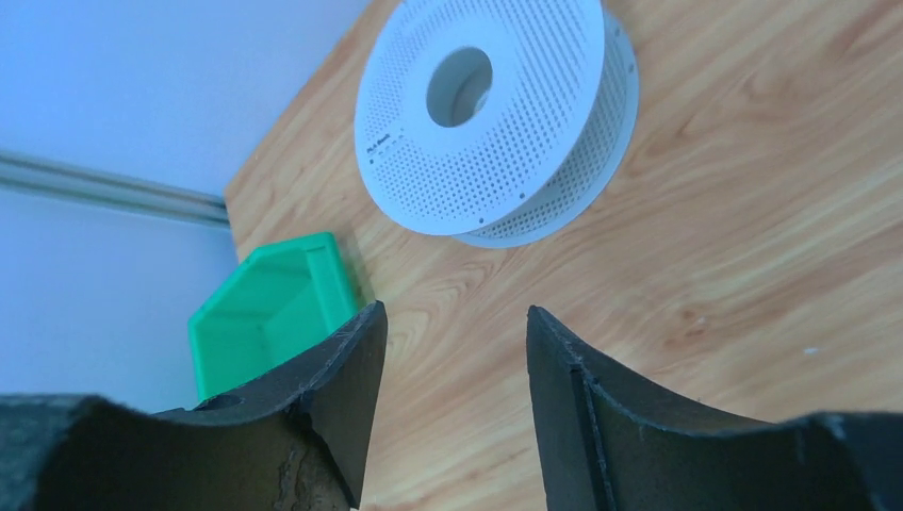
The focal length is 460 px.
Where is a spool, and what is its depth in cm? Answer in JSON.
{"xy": [499, 91], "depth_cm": 28.0}
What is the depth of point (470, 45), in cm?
30.0
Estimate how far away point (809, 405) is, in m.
0.226
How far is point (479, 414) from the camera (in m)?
0.339
